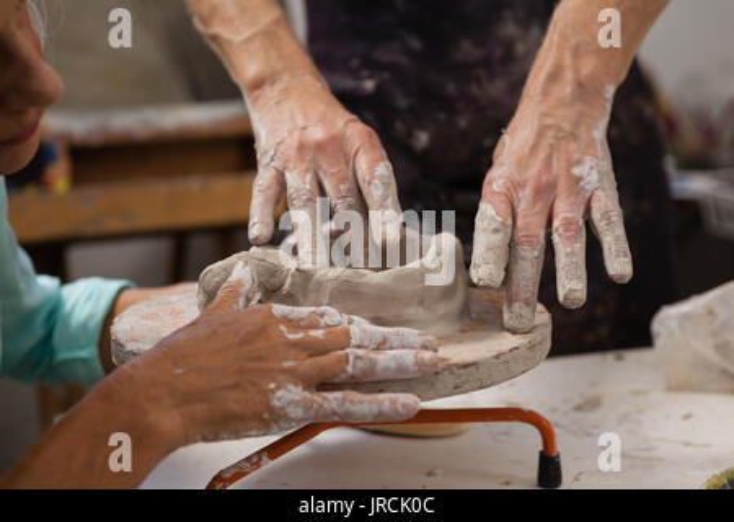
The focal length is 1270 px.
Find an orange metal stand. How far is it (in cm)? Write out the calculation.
Location: (420, 418)
Edges: (211, 480), (553, 431)
Size in the image = sqrt((553 - 211)^2 + (480 - 431)^2) = 345 px
Physical size: about 24.0 cm
Depth = focal length * physical size / size in the image = 1270 * 24.0 / 345 = 88.3 cm
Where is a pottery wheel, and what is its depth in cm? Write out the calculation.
Location: (462, 346)
Edges: (113, 327), (547, 353)
Size in the image = sqrt((547 - 113)^2 + (353 - 327)^2) = 435 px
Physical size: about 28.4 cm
Depth = focal length * physical size / size in the image = 1270 * 28.4 / 435 = 82.9 cm
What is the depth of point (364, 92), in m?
1.140
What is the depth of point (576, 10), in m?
0.940
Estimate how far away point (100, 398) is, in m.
0.736
